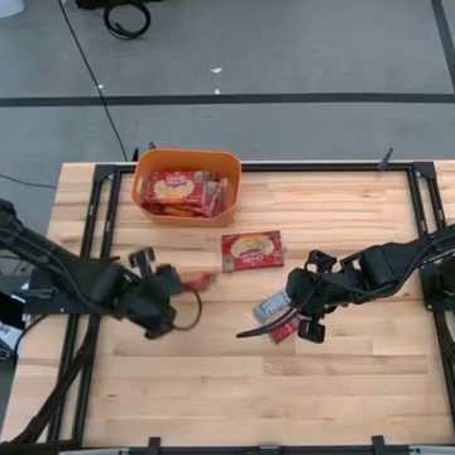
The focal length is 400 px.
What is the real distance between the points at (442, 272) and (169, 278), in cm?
61.2
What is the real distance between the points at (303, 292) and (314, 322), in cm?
10.7
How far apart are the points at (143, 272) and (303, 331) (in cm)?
34.8
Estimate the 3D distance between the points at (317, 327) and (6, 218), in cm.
57.0
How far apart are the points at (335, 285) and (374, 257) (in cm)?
8.0
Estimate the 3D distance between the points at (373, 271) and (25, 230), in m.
0.572
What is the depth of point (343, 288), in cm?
67.1
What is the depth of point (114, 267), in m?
0.679
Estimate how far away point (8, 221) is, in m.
0.651
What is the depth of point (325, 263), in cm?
82.1
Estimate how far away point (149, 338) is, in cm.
81.3
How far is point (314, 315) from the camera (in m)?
0.780
